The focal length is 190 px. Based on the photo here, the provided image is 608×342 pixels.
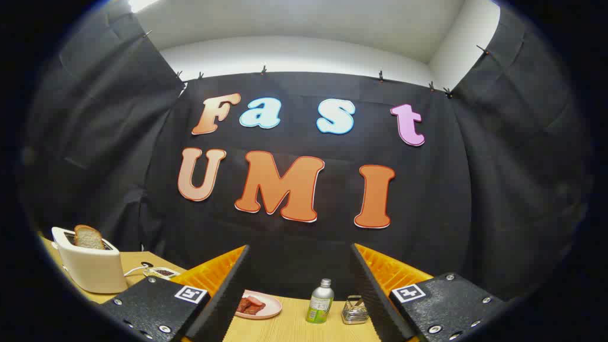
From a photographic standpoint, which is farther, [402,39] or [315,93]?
[402,39]

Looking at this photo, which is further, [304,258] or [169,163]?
[169,163]

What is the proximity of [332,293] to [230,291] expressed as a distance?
441 millimetres

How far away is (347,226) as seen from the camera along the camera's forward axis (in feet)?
2.375

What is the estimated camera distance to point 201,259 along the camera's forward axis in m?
0.737

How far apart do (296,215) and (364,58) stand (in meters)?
1.816

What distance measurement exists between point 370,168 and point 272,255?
58.5 cm

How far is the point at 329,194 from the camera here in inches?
30.67

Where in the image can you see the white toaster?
(92,266)

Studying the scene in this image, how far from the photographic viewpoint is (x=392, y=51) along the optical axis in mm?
1646

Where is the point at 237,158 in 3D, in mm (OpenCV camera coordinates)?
(-323, -66, 895)

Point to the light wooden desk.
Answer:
(298,334)

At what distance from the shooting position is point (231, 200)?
0.824 meters

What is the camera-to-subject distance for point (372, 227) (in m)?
0.711

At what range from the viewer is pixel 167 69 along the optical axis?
1.003 m

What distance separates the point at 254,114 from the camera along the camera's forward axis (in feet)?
3.227

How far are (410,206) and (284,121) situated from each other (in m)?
0.750

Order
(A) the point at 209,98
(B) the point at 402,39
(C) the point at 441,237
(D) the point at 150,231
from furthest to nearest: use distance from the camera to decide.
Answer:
(B) the point at 402,39 → (A) the point at 209,98 → (D) the point at 150,231 → (C) the point at 441,237

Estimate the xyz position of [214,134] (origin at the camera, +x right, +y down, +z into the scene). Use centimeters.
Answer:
(-49.5, -22.9, 97.7)
